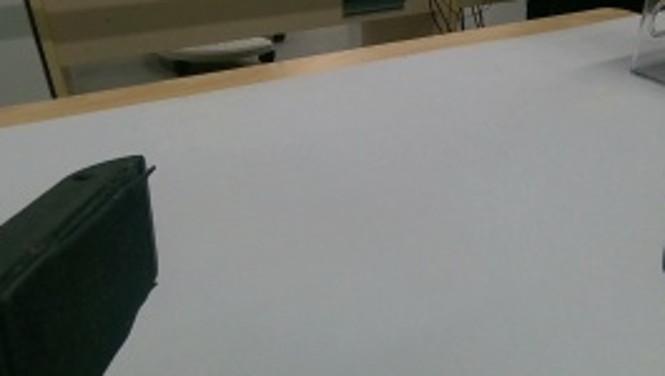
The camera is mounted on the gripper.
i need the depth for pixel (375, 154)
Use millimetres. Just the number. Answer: 346
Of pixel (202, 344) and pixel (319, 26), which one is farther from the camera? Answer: pixel (319, 26)
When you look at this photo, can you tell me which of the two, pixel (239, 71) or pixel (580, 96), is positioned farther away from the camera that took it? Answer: pixel (239, 71)
